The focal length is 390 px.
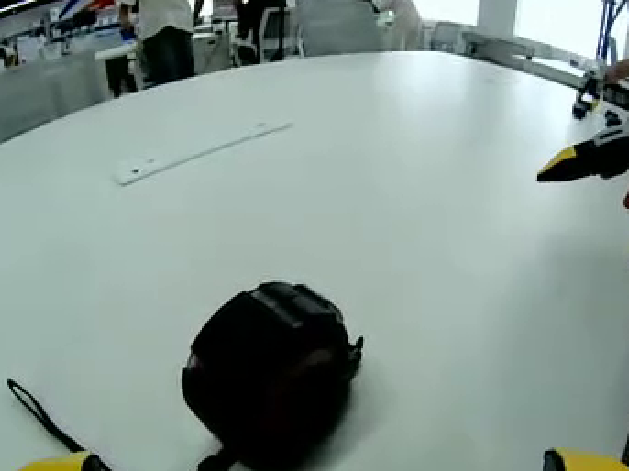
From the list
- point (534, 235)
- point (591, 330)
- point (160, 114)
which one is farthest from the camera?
point (160, 114)

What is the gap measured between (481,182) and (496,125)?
264 millimetres

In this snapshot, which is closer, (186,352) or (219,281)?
(186,352)

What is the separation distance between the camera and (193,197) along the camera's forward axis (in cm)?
42.4

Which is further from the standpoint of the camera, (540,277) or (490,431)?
(540,277)

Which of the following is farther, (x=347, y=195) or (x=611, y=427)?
(x=347, y=195)

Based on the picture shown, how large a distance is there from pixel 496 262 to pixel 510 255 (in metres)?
0.02

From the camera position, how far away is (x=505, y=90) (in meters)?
0.89

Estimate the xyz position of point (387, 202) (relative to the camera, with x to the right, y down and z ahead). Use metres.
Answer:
(0.075, -0.035, 0.398)

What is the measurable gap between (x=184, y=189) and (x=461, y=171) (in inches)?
13.32

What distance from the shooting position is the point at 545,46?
11.885 feet

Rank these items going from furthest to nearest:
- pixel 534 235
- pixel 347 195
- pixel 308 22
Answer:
pixel 308 22 → pixel 347 195 → pixel 534 235

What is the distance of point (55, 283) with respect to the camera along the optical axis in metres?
0.31

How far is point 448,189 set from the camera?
42.0cm

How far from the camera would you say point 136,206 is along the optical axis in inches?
16.42

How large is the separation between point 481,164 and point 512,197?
90mm

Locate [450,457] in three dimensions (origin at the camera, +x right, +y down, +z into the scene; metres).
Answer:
(0.073, 0.121, 0.178)

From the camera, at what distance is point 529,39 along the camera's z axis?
12.515ft

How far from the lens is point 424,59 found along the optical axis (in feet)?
3.99

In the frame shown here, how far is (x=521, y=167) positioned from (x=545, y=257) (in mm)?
213

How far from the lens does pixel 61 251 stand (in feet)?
1.16

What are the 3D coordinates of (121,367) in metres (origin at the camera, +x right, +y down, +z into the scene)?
(-0.137, 0.089, 0.237)

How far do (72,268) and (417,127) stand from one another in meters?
0.53
